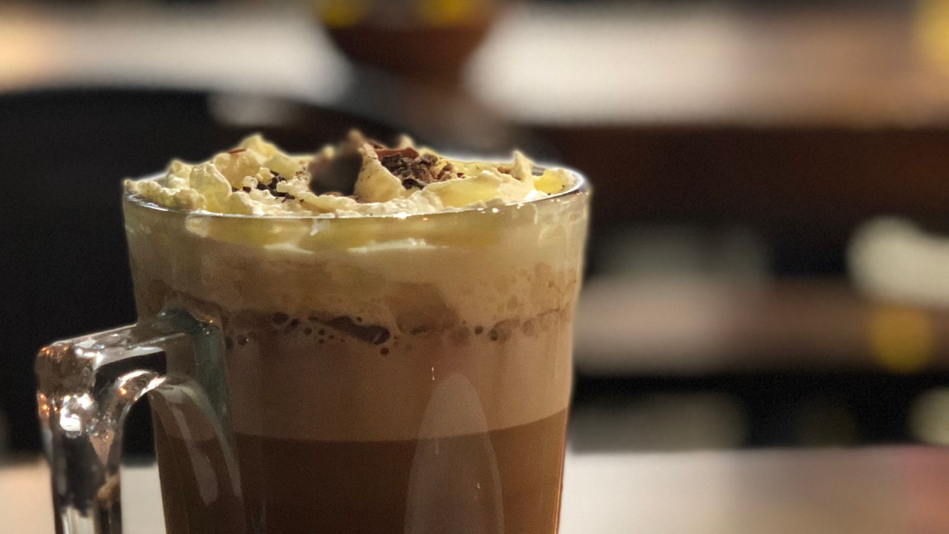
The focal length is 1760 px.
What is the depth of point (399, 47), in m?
2.51
